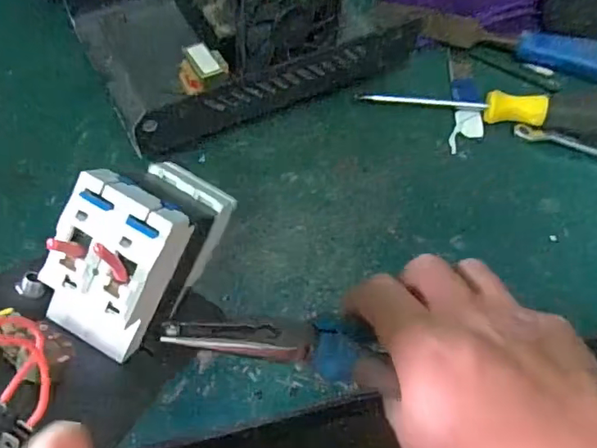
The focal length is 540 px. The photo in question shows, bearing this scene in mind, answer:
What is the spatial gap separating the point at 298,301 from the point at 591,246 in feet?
0.656

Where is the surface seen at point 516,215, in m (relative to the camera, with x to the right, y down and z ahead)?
(0.149, -0.004, 0.389)

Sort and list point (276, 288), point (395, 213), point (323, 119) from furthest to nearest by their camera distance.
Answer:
point (323, 119) > point (395, 213) > point (276, 288)

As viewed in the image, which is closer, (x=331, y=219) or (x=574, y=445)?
(x=574, y=445)

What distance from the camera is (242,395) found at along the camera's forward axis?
1.000 feet

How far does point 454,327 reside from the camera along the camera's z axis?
0.686ft

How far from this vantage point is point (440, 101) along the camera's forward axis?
0.453m

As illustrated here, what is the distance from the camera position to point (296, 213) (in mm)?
382

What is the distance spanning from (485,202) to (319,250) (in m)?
0.124

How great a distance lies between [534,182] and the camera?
0.405 metres

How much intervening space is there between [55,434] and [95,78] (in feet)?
1.272

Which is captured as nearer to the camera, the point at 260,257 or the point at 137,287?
the point at 137,287

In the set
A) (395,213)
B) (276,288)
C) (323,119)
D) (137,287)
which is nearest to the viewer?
(137,287)

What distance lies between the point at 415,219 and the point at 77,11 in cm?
32.8

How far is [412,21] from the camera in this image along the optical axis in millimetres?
491

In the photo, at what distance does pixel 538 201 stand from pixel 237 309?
225mm

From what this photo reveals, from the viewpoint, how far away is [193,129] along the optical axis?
1.354 ft

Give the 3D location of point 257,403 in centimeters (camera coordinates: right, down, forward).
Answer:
(-2.4, 10.4, 30.3)

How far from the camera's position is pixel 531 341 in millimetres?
211

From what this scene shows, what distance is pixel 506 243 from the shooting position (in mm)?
377

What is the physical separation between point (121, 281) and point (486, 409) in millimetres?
132

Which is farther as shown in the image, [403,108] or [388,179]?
[403,108]

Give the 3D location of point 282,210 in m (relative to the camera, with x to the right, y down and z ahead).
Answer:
(-0.012, -0.008, 0.383)
